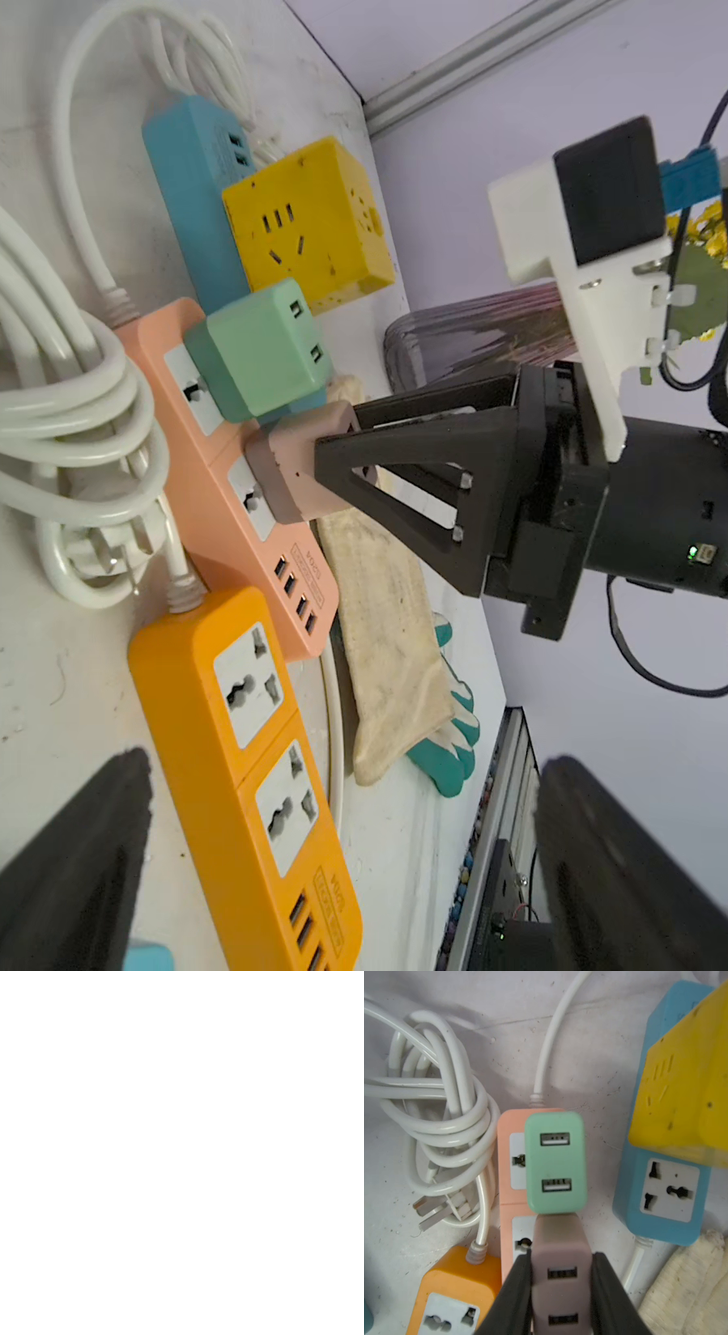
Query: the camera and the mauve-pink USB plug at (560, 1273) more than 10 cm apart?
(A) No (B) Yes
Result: A
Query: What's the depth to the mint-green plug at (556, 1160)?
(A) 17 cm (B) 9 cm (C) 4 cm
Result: B
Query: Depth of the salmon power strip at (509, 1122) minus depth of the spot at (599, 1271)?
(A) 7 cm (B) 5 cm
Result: B
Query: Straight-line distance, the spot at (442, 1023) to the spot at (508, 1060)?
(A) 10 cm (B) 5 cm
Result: B
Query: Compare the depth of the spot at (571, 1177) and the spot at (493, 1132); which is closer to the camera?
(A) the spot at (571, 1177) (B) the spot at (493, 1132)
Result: A
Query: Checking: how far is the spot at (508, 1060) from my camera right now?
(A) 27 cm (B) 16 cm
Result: B
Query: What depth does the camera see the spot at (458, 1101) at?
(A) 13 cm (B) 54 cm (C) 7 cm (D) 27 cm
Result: A
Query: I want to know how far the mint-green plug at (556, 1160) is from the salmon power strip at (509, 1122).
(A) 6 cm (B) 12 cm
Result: A
